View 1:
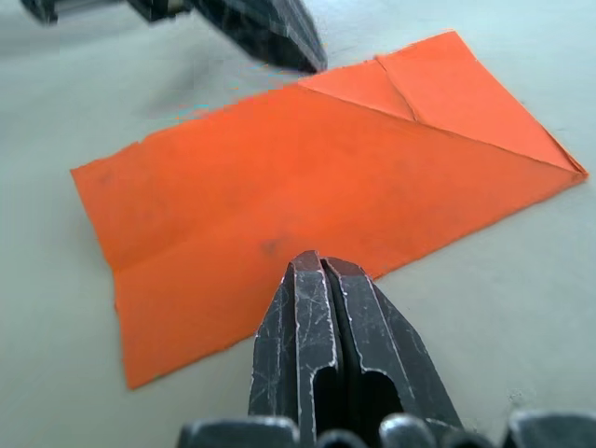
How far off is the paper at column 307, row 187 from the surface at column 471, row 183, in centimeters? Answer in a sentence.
The surface at column 471, row 183 and the paper at column 307, row 187 sit about 5.3 cm from each other.

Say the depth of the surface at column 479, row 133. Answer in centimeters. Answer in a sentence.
Relative to the camera, the surface at column 479, row 133 sits at a depth of 12.9 cm.

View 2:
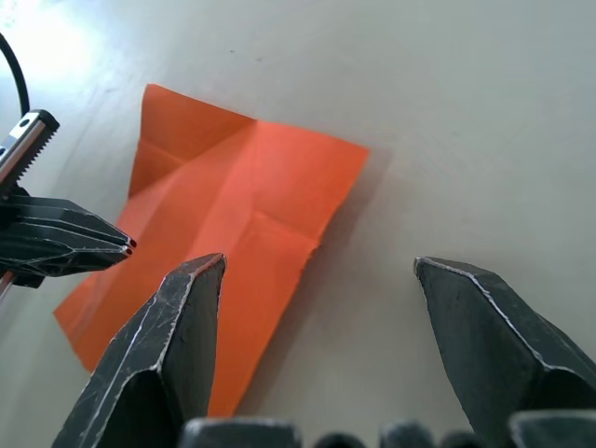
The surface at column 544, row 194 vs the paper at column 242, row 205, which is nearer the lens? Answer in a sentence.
In the depth comparison of the surface at column 544, row 194 and the paper at column 242, row 205, the closer one is the surface at column 544, row 194.

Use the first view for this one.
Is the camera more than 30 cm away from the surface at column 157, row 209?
No

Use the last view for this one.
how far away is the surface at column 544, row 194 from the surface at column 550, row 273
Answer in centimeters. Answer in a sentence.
Between the surface at column 550, row 273 and the surface at column 544, row 194, the distance is 2.2 cm.

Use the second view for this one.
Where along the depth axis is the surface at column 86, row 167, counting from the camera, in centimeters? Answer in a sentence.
The z-distance from the camera to the surface at column 86, row 167 is 25.5 cm.

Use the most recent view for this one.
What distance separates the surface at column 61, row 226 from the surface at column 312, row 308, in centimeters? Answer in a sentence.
The surface at column 61, row 226 and the surface at column 312, row 308 are 10.7 cm apart.

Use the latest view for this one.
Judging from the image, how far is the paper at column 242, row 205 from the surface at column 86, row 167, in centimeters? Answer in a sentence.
The vector from the paper at column 242, row 205 to the surface at column 86, row 167 has a length of 16.9 cm.

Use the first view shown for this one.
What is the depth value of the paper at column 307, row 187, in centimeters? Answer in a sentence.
The camera's distance to the paper at column 307, row 187 comes out to 12.0 cm.

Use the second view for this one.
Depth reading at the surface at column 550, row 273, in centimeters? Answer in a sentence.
The camera sees the surface at column 550, row 273 at a depth of 9.2 cm.

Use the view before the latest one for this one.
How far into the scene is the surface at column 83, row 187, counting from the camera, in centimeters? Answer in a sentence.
The distance between the lens and the surface at column 83, row 187 is 12.8 cm.

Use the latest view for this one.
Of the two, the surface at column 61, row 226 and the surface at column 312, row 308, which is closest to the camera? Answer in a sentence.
Looking at the surface at column 61, row 226 and the surface at column 312, row 308, the camera sits closer to the surface at column 312, row 308.

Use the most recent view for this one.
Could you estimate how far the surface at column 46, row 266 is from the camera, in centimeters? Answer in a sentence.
From the look of it, the surface at column 46, row 266 is 14.6 cm from the camera.

